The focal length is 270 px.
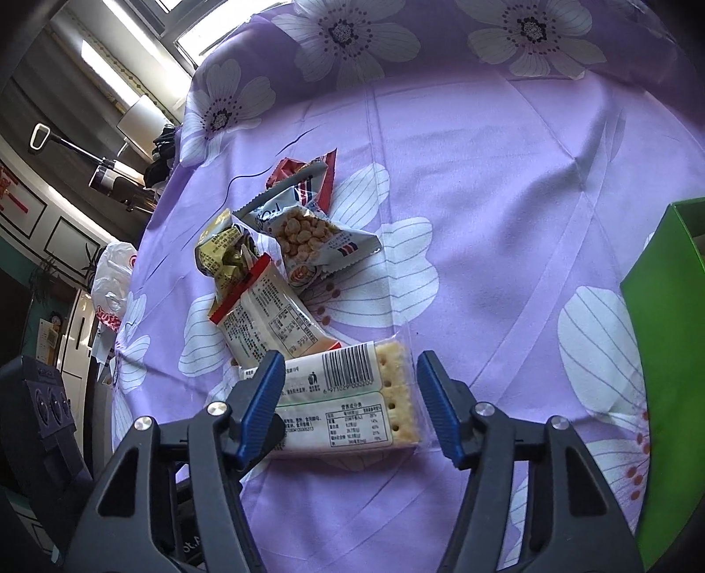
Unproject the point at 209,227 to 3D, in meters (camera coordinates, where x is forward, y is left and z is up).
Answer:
(0.192, 0.116, 0.048)

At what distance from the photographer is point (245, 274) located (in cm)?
19.0

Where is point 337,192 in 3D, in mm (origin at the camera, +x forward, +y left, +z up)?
(216, 14, 79)

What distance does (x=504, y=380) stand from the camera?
0.365 ft

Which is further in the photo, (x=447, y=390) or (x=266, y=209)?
(x=266, y=209)

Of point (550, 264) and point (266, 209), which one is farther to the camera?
point (266, 209)

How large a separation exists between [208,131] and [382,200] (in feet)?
1.47

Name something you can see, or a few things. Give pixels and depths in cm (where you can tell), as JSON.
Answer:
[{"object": "green cardboard box", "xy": [665, 351]}, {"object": "clear-wrapped cracker packet", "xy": [352, 392]}, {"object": "purple floral-clothed bench", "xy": [507, 198], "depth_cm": 15.0}]

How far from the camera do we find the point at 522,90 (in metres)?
0.19

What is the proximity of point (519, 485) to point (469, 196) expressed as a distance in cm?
17.4

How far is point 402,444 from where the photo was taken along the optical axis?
105 millimetres

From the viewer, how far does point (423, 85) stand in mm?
253

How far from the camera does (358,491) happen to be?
113mm

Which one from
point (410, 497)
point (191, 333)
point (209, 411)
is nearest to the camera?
point (209, 411)

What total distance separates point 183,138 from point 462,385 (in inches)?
21.48

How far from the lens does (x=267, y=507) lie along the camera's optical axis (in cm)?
12.2

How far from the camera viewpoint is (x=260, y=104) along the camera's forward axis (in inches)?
15.49

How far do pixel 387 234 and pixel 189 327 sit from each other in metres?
0.20
